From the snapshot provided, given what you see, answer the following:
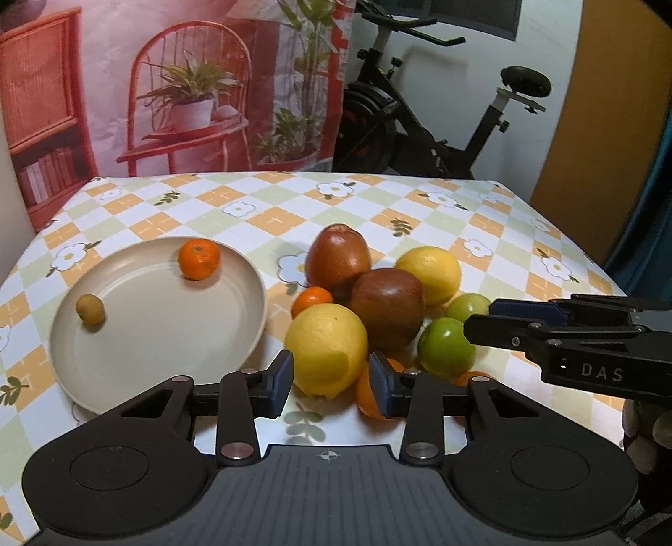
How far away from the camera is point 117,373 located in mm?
193

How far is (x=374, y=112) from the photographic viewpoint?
48.50 inches

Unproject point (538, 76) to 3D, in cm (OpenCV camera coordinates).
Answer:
(71.0, -70.7, 71.2)

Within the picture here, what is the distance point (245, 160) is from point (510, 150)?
3.845 ft

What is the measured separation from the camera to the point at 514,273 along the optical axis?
35.3 cm

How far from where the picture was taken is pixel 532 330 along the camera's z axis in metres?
0.137

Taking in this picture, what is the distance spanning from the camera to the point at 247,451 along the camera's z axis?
60 millimetres

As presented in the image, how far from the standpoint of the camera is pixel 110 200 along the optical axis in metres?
0.399

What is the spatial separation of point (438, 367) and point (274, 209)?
29.2cm

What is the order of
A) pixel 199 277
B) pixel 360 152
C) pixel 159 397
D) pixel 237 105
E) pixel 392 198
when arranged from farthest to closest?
pixel 360 152 → pixel 237 105 → pixel 392 198 → pixel 199 277 → pixel 159 397

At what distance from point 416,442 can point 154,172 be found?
0.935m

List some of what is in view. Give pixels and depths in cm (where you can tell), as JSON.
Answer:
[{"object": "tangerine", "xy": [200, 259], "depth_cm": 26.4}, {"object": "exercise bike", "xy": [420, 139]}, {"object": "small brown fruit", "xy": [89, 309], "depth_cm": 20.9}, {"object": "beige plate", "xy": [160, 336], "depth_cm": 22.7}]

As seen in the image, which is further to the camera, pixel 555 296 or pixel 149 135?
pixel 149 135

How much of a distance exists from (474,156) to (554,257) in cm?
86.7

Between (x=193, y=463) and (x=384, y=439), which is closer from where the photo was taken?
(x=193, y=463)

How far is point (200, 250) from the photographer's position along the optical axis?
0.265m

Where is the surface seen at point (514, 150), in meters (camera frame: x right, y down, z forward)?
(0.863, -0.624, 1.183)

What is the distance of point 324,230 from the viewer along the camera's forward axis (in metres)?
0.278
